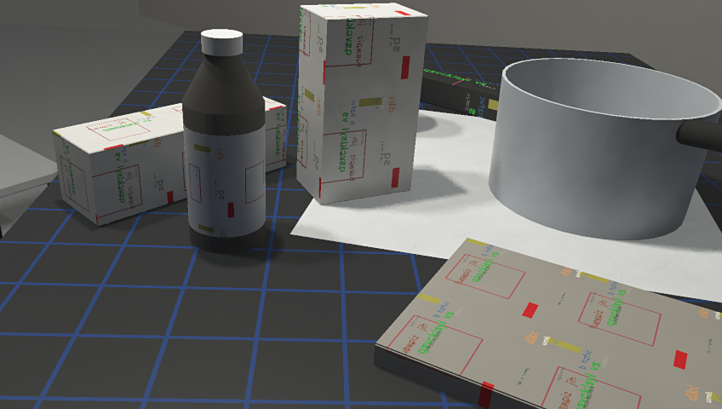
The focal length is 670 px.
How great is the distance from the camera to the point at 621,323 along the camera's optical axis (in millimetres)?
461

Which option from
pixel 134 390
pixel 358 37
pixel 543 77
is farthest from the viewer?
pixel 543 77

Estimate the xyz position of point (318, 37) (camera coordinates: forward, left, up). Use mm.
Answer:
(578, 37, 143)

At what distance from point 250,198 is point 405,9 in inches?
9.07

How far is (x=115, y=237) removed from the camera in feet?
1.82

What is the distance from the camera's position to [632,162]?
0.57 metres

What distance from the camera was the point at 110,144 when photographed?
55.9cm

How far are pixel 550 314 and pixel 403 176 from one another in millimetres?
238

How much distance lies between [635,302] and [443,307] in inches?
5.61

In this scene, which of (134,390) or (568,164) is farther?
(568,164)

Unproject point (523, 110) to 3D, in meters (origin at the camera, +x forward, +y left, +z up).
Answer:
(0.605, -0.146, 0.085)

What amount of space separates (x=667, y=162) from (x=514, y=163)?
0.13m

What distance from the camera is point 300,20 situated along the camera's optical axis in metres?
0.61

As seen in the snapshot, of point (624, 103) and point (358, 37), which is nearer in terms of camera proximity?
point (358, 37)

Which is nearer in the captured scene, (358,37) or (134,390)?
(134,390)

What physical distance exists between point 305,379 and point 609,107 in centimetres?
49.6

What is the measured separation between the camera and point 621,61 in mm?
1237

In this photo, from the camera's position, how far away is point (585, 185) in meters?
0.59

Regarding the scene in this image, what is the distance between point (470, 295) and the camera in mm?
481

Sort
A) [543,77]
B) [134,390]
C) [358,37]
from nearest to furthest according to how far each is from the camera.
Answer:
[134,390] < [358,37] < [543,77]

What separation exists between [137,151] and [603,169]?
39.7cm

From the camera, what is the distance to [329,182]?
0.62m

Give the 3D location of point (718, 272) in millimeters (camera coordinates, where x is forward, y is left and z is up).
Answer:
(564, -299, -57)
